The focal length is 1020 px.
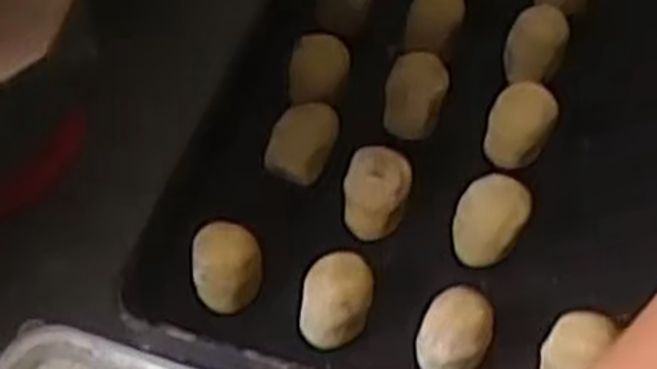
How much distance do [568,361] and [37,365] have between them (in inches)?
13.10

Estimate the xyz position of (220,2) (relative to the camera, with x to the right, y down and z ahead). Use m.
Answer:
(-0.104, -0.176, 0.985)

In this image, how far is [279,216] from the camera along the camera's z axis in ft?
2.661

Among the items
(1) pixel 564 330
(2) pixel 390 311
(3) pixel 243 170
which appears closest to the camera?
(1) pixel 564 330

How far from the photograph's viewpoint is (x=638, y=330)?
439 millimetres

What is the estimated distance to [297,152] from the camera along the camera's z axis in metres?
0.685

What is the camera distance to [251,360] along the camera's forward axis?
1.941 feet

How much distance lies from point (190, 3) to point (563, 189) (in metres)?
0.437

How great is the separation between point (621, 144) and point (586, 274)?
0.377 feet

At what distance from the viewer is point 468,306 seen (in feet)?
1.885

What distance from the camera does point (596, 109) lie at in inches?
28.73

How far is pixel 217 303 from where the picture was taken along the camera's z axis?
0.630 metres

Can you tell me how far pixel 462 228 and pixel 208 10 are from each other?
43.1 cm

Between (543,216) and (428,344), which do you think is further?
(543,216)

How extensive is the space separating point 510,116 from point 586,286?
0.394 ft

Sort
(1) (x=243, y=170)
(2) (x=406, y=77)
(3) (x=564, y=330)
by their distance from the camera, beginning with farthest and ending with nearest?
(1) (x=243, y=170) → (2) (x=406, y=77) → (3) (x=564, y=330)

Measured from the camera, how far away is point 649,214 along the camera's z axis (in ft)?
2.237

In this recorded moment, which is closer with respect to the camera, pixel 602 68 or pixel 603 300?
pixel 603 300

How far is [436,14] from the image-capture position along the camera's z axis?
73.8 cm

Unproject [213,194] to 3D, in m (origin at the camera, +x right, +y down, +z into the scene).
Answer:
(-0.088, 0.008, 0.783)

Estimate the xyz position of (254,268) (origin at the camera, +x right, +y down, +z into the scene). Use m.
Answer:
(-0.046, 0.052, 0.625)

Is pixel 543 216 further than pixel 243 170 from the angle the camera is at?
No

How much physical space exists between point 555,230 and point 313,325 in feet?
0.589
